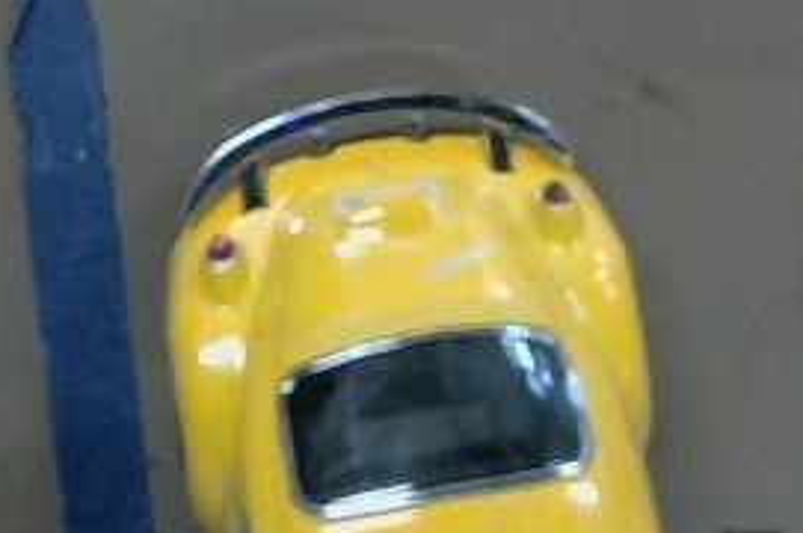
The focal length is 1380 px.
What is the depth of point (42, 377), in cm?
15.4
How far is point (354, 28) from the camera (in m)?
0.153
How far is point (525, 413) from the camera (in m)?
0.120
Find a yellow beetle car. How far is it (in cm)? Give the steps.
Location: (407, 321)
Edges: (195, 500), (645, 444)
Size in the image = √((645 - 195)² + (500 - 444)²) = 453 px
Real size ≈ 4.3 cm
Distance from the camera = focal length · real size / size in the image = 1380 · 4.3 / 453 = 13.1 cm
